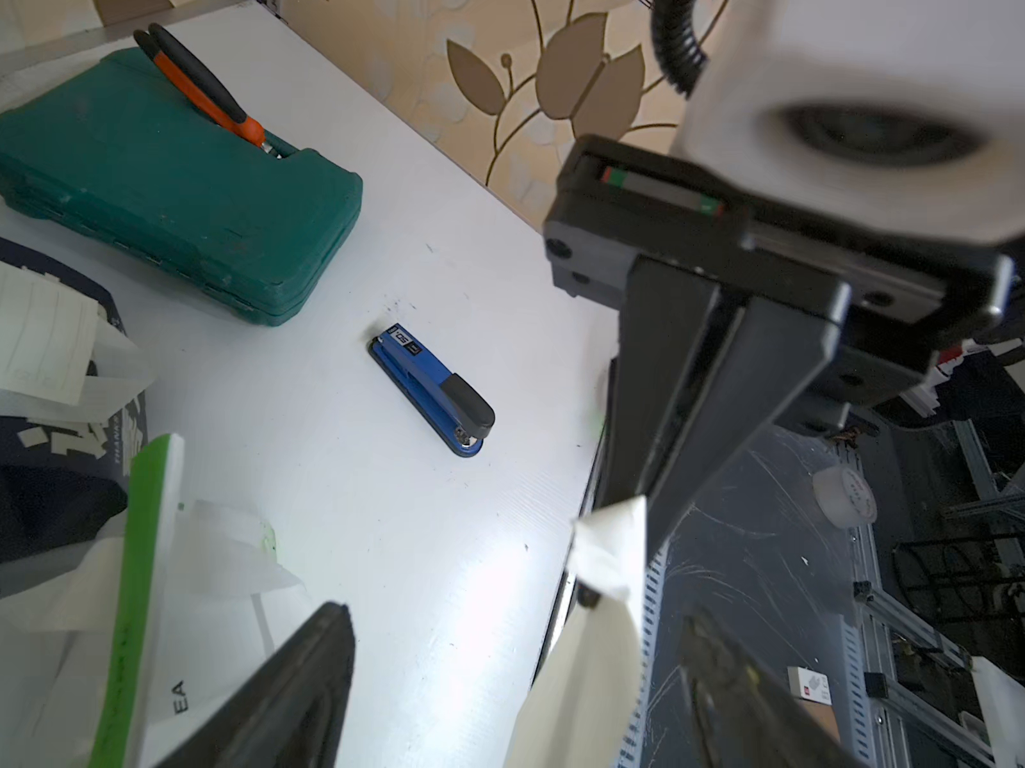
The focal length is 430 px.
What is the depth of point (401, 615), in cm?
37.1
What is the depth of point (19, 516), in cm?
23.8
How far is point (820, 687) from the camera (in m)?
0.552
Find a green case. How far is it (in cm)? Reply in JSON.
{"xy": [109, 158], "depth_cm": 35.7}
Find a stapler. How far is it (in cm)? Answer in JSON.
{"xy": [459, 414], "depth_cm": 43.5}
